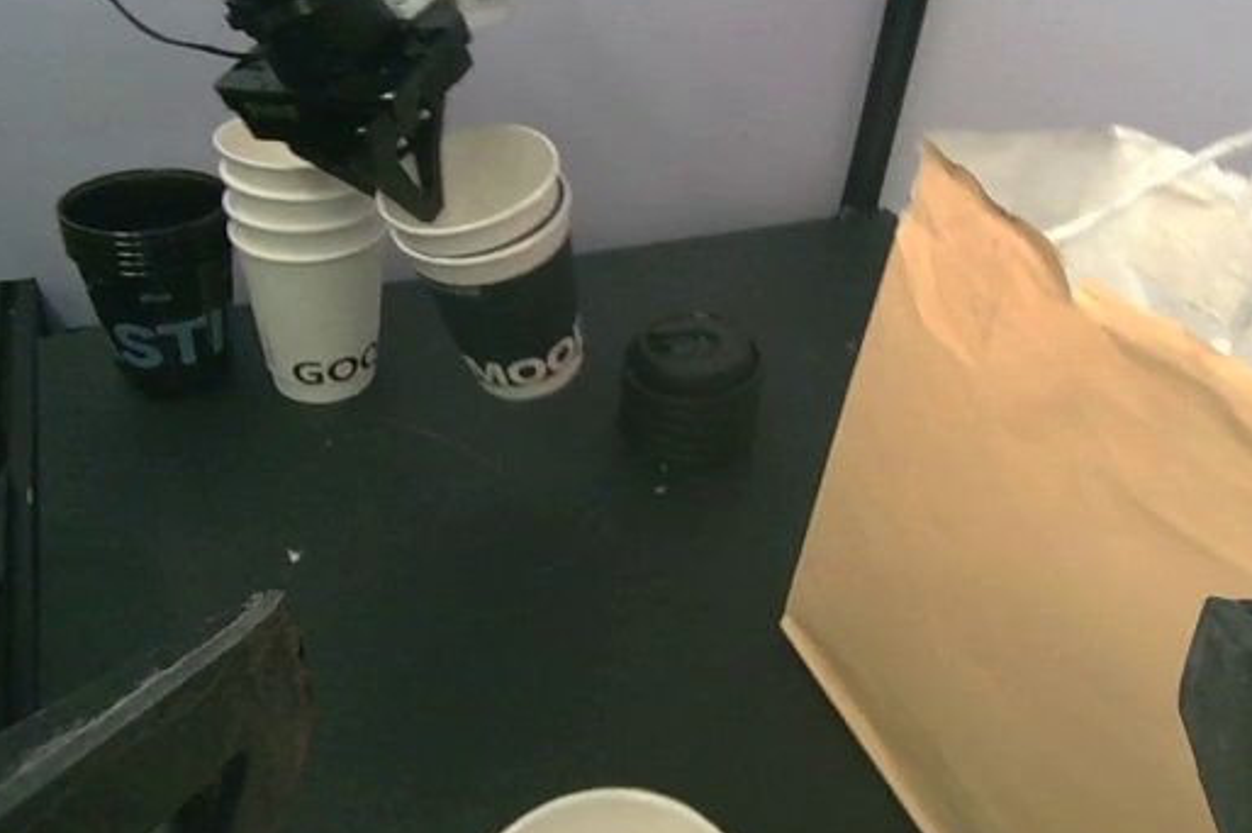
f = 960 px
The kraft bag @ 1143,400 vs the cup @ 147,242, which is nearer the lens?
The kraft bag.
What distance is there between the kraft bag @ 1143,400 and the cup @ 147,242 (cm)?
~49.9 centimetres.
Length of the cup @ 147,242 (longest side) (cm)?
~13.5 centimetres.
